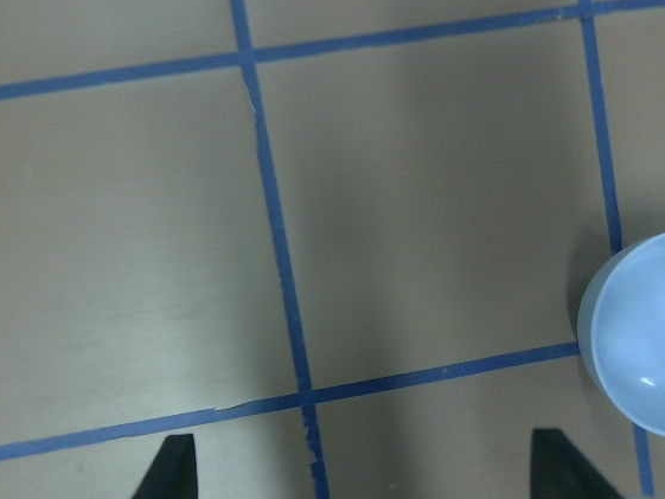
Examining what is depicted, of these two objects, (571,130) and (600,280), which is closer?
(600,280)

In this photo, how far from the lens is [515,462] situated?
404 millimetres

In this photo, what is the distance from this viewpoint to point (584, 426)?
410 millimetres

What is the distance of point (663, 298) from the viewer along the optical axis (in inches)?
16.06

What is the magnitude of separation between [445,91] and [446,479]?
277mm

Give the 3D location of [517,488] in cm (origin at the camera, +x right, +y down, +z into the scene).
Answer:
(13.4, 17.4, 40.5)

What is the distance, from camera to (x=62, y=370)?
14.54 inches

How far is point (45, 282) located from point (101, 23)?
0.179m

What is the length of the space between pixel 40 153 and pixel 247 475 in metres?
0.262

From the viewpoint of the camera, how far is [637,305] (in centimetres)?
40.6

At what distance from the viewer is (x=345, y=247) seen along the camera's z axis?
0.386m

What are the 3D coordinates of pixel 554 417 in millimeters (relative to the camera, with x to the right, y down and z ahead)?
(162, 123, 406)

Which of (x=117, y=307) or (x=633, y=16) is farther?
(x=633, y=16)

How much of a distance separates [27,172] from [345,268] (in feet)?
0.737

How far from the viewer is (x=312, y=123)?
0.381m

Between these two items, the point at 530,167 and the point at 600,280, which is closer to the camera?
the point at 600,280

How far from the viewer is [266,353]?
38.3cm

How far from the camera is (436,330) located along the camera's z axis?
15.53 inches

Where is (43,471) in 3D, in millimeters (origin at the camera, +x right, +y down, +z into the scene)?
(-197, 151, 370)

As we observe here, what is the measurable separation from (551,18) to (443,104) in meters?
0.100

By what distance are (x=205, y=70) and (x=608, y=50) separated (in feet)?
0.944
